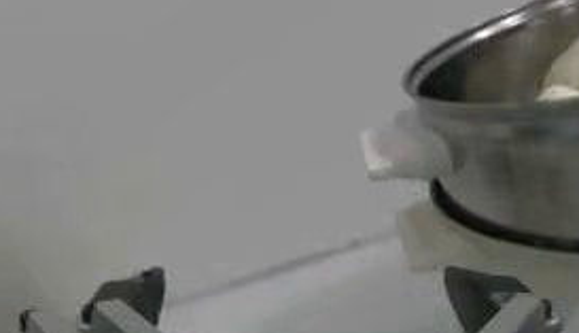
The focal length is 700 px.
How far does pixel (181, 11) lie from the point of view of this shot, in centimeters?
I'd estimate 69.1cm.
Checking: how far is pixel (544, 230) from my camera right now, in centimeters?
It's about 34.0cm away.
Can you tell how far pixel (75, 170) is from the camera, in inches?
I'd say 29.0in.
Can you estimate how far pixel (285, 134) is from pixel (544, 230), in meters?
They're about 0.414m apart.
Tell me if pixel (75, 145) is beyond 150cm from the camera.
No.
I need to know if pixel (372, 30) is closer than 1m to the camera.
Yes.
